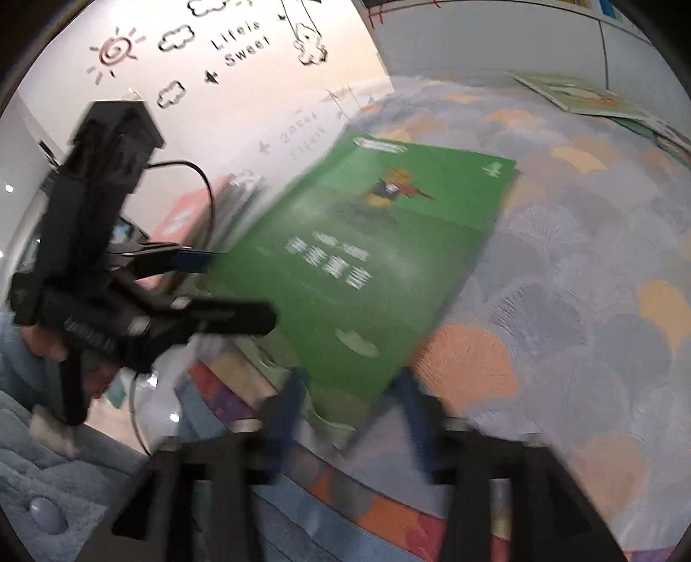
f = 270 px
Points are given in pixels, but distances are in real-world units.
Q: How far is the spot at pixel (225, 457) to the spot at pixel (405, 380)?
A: 0.076 metres
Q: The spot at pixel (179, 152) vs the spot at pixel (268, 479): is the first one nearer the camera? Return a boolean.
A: False
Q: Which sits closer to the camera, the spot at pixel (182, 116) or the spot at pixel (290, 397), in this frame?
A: The spot at pixel (290, 397)
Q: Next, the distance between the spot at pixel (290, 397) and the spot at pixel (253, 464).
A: 0.032 metres
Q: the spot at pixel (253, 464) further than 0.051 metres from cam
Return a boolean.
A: True
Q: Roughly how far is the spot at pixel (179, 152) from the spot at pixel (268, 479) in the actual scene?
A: 1.499 metres
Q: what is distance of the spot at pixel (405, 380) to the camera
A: 0.108 metres
